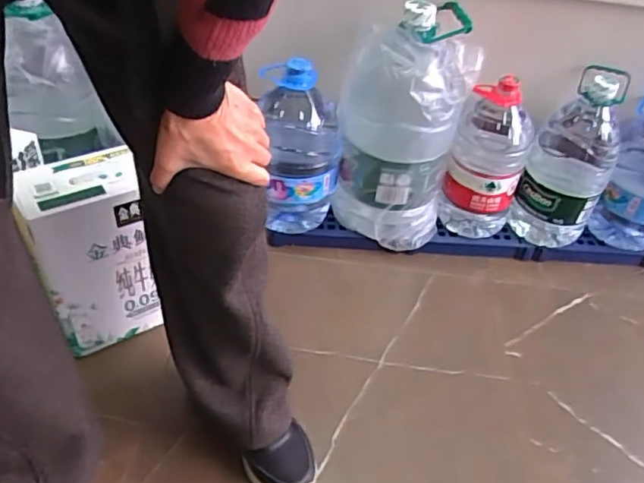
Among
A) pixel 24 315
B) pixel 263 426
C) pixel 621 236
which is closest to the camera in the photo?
pixel 24 315

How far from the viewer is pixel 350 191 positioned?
1133 millimetres

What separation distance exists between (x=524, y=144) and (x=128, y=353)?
81.2 centimetres

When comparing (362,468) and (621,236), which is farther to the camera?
(621,236)

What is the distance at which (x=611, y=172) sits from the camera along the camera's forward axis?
107.1 cm

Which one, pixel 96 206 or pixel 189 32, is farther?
pixel 96 206

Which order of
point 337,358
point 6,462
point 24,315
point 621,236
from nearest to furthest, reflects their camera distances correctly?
point 24,315 → point 6,462 → point 337,358 → point 621,236

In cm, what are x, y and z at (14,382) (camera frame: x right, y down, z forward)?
(-29.6, 13.5, 57.5)

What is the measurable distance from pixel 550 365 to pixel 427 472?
309mm

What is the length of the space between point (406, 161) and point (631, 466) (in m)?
0.614

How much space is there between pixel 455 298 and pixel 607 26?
0.592 meters

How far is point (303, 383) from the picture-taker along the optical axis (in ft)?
3.104

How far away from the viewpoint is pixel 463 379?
38.93 inches

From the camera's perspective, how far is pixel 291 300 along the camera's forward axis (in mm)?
1111

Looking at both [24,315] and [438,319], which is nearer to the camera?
[24,315]

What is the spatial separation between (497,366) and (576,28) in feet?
2.174

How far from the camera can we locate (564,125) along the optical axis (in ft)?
3.534

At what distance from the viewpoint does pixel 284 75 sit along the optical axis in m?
1.011

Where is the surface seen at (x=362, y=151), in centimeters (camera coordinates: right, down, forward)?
(7.4, -16.5, 106.3)

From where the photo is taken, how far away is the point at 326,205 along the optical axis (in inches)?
46.36

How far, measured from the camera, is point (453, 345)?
105.8cm

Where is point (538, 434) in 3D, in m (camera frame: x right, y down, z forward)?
(0.340, 0.302, 0.908)

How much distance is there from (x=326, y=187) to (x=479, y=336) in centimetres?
40.0
